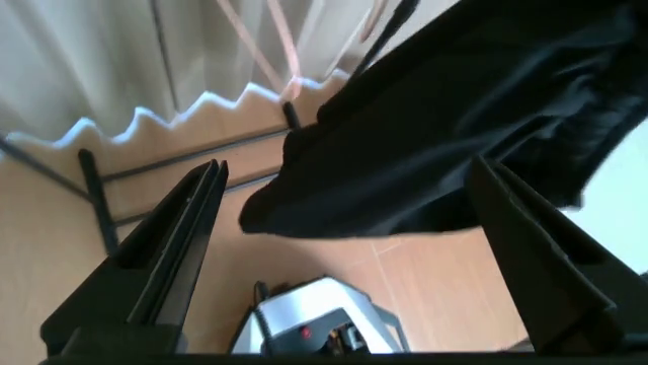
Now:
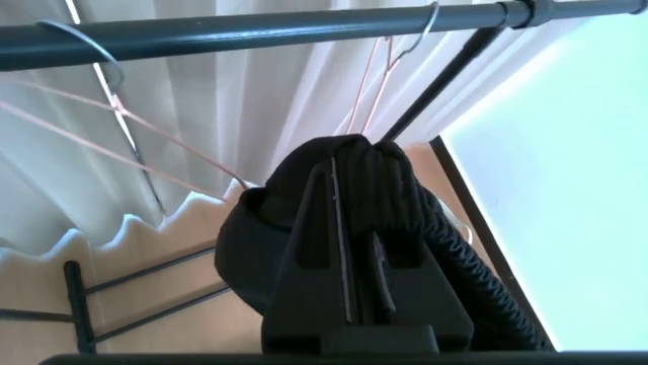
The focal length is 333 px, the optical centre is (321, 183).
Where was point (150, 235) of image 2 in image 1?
[162, 131]
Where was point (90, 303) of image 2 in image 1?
[107, 190]
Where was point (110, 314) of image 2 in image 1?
[128, 202]
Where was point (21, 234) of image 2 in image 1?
[33, 112]
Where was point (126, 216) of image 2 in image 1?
[137, 110]
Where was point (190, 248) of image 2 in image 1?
[204, 146]
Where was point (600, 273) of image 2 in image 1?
[612, 182]
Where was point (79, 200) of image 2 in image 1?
[92, 71]
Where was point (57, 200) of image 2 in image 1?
[70, 64]
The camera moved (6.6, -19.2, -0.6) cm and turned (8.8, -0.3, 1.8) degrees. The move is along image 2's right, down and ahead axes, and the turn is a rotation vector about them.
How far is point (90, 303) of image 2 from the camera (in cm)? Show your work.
In image 1: (107, 190)
Lens distortion: small
With the camera's turn undone = (107, 190) rotated by (-8.8, 0.3, -1.8) degrees = (107, 248)
Disparity in y = 248 − 303 = -55 px
Pixels from centre = 248 − 183 = 65 px
Depth = (focal length × move down − pixels from centre × move ahead) / disparity = (333 × (-19.2) − 65 × (-0.6)) / (-55) = (-6393.6 − (-39)) / (-55) = -6354.6 / (-55) = 115.5 cm
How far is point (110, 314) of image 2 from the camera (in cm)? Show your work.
In image 1: (128, 202)
Lens distortion: small
With the camera's turn undone = (128, 202) rotated by (-8.8, 0.3, -1.8) degrees = (128, 260)
Disparity in y = 260 − 314 = -54 px
Pixels from centre = 260 − 183 = 77 px
Depth = (focal length × move down − pixels from centre × move ahead) / disparity = (333 × (-19.2) − 77 × (-0.6)) / (-54) = (-6393.6 − (-46.2)) / (-54) = -6347.4 / (-54) = 117.5 cm
